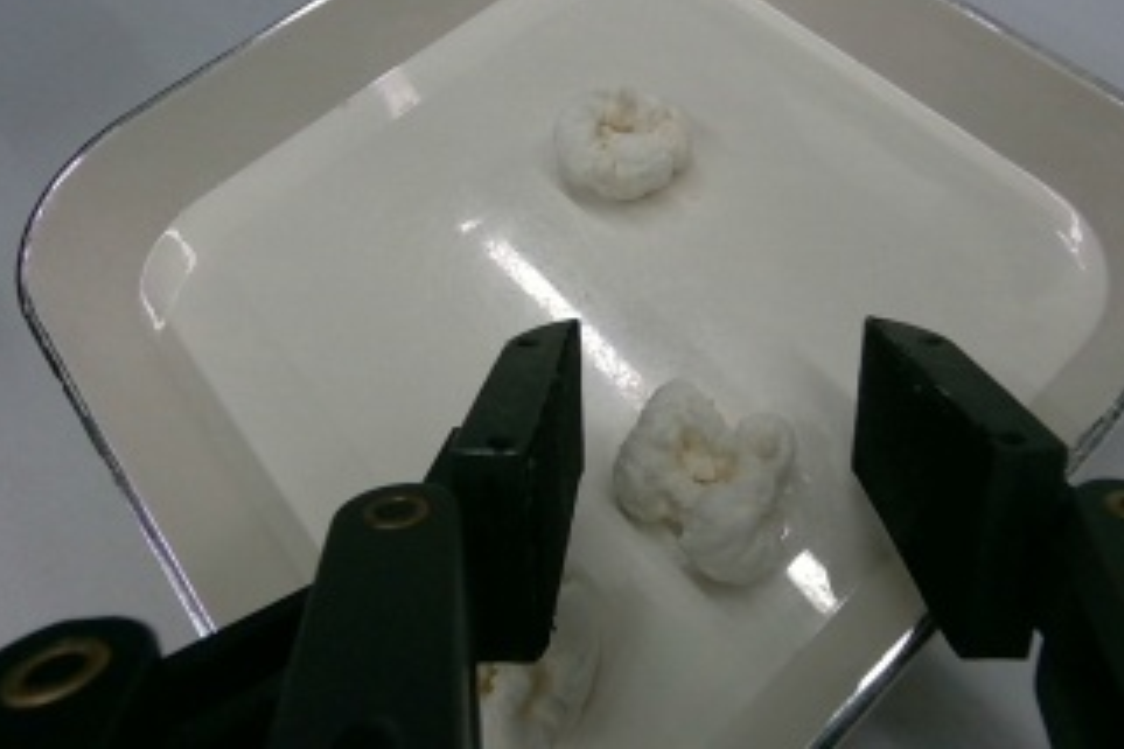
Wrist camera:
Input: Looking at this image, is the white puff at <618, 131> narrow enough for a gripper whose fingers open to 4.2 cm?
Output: Yes
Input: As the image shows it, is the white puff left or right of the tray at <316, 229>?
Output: Right
